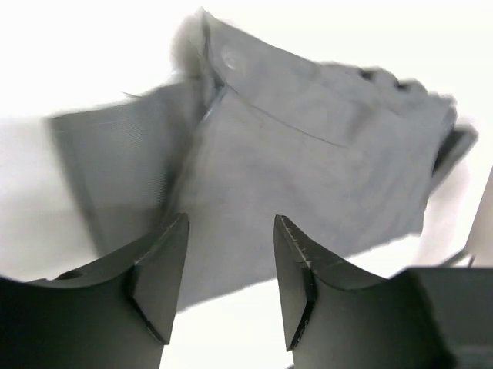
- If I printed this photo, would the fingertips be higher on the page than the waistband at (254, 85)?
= no
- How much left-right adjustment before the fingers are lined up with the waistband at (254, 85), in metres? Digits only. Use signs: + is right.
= 0.014
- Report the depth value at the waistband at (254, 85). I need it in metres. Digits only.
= 0.197
